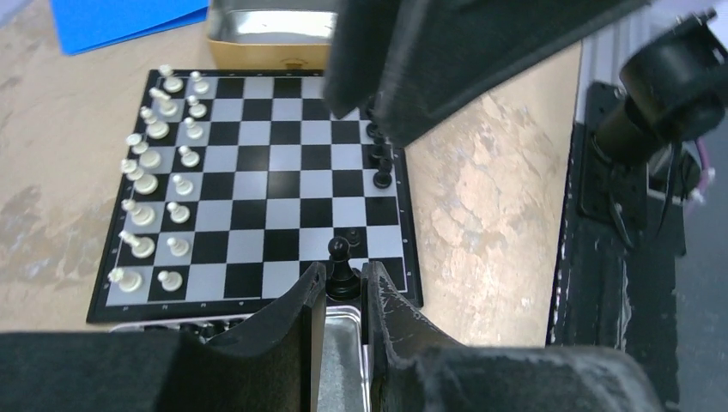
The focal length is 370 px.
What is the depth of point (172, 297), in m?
0.312
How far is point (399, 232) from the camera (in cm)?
35.3
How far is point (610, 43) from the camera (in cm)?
51.4
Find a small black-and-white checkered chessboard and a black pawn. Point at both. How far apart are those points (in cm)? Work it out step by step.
Small black-and-white checkered chessboard: at (284, 192), depth ≈ 36.2 cm
Black pawn: at (383, 176), depth ≈ 36.9 cm
Difference in the image plane ≈ 9.8 cm
Depth difference = 36.9 − 36.2 = 0.7 cm
Total distance = √(difference in the image plane² + depth difference²) = √(9.8² + 0.7²) = 9.8 cm
